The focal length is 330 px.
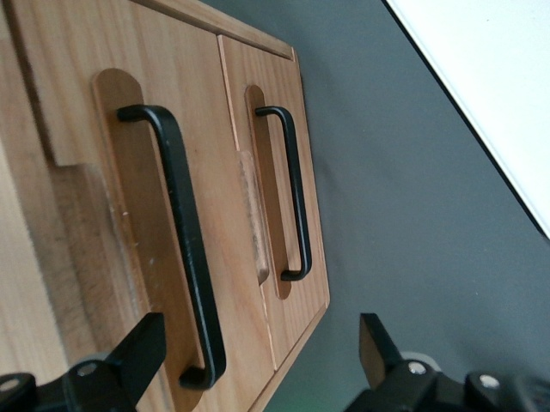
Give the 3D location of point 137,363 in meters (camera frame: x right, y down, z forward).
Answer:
(-0.049, 0.055, 0.115)

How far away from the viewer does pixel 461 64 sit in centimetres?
34.4

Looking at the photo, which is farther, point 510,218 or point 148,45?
point 510,218

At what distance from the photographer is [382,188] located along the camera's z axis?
16.27 inches

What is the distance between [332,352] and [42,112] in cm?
48.4

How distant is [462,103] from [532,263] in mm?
190

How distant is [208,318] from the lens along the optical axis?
7.22 inches

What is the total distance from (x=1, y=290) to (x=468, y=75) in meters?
0.419

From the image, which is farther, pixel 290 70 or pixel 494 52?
pixel 290 70

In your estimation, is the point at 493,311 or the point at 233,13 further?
the point at 233,13

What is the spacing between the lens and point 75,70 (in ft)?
0.526

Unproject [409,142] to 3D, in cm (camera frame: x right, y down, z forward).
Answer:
(15.3, -7.5, 38.7)

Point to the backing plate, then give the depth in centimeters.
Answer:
[133, 223], 18.0 centimeters

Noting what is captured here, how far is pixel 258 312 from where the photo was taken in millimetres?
299

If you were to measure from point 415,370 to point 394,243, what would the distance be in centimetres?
34.7

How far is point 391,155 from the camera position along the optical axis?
40.0 centimetres

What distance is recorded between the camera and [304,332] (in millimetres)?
392

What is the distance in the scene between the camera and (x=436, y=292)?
1.354 feet
